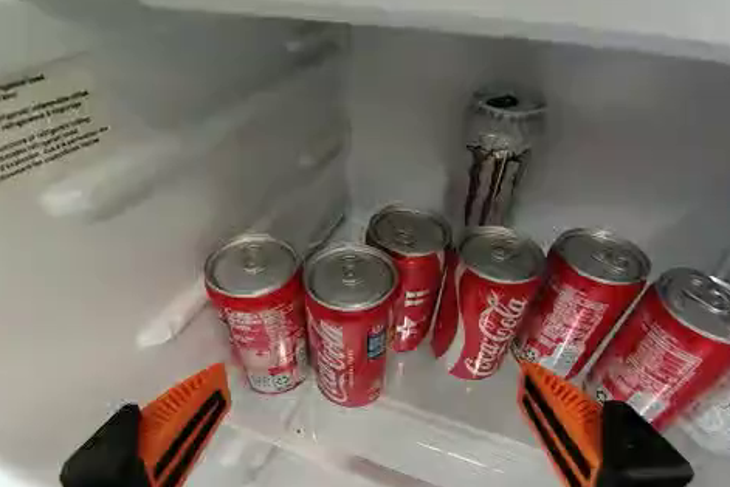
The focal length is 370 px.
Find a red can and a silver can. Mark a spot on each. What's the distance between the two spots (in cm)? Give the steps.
Red can: at (498, 267), depth: about 21.8 cm
Silver can: at (504, 120), depth: about 26.3 cm
Gap across the image: about 10.9 cm
Depth gap = 26.3 - 21.8 = 4.5 cm
Total distance = sqrt(gap across the image^2 + depth gap^2) = sqrt(10.9^2 + 4.5^2) = 11.8 cm
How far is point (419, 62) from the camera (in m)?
0.32
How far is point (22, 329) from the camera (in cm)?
13.9
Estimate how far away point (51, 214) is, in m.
0.14
